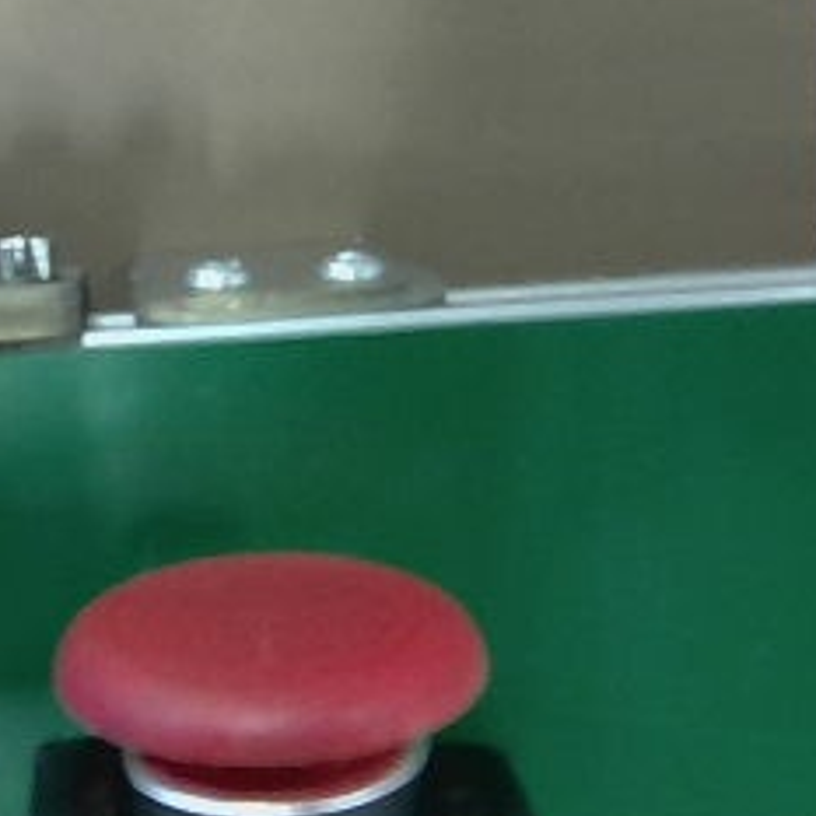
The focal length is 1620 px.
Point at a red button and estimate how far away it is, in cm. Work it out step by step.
Location: (257, 674)
Endpoints: (57, 674), (485, 674)
Size in pixels = 485 - 57 = 428 px
Real size ≈ 4.0 cm
Distance = focal length * real size / size in pixels = 1620 * 4.0 / 428 = 15.1 cm
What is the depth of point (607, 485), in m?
0.176
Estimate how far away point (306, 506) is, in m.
0.176
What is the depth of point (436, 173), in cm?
24.0
